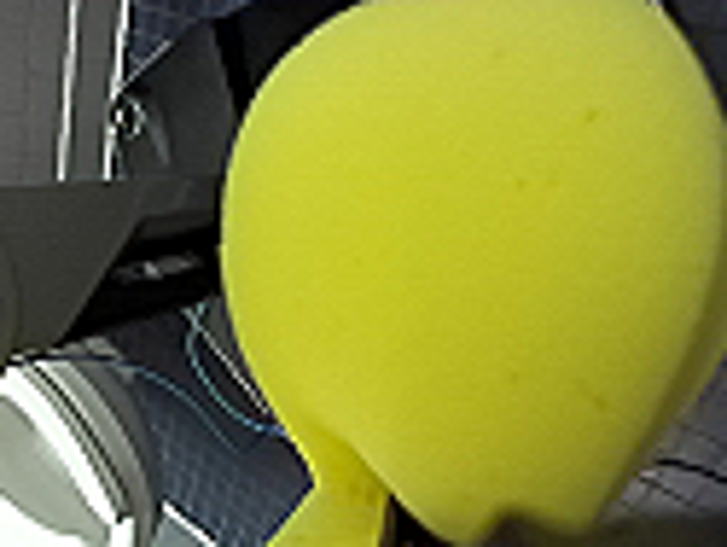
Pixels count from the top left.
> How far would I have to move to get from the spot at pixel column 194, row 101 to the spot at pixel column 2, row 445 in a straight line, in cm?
69.8 cm
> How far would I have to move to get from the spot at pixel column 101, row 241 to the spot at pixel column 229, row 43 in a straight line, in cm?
44.7 cm
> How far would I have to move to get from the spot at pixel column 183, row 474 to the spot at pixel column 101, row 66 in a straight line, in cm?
92.4 cm
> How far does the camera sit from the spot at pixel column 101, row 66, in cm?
107.5 cm
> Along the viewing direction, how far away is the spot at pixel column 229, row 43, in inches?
24.3 in
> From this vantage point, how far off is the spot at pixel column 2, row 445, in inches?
33.8 in
